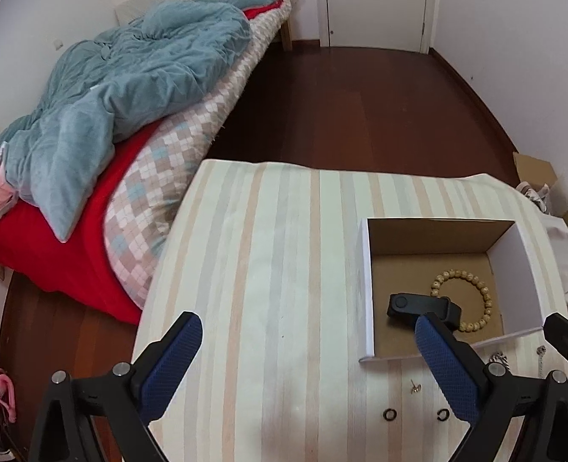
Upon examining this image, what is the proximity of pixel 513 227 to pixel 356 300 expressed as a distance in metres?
0.194

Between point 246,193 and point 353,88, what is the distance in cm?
129.8

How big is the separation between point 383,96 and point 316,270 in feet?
4.384

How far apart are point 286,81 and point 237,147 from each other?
0.674m

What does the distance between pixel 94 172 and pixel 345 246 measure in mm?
385

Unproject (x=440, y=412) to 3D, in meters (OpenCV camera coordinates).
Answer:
(0.148, 0.178, 0.173)

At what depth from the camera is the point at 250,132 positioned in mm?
1156

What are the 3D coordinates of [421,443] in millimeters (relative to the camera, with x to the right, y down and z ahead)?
(126, 206, 160)

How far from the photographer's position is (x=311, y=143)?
1056 millimetres

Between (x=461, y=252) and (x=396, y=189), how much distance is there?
4.78 inches

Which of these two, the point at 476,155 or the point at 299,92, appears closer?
the point at 476,155

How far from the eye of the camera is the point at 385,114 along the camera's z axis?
113.1cm

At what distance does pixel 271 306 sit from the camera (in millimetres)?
266

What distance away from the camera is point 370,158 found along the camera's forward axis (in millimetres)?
972

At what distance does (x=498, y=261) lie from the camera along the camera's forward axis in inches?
8.81

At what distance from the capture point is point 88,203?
32.2cm

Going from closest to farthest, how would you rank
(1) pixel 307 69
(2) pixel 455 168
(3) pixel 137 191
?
(3) pixel 137 191, (2) pixel 455 168, (1) pixel 307 69

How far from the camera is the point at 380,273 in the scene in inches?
10.40

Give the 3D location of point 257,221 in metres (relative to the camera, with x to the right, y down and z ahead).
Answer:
(-0.033, -0.012, 0.327)

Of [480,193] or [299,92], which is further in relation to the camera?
[299,92]

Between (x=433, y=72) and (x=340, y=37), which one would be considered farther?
(x=340, y=37)

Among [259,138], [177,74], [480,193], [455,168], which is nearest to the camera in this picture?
[480,193]

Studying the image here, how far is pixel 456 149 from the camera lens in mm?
957
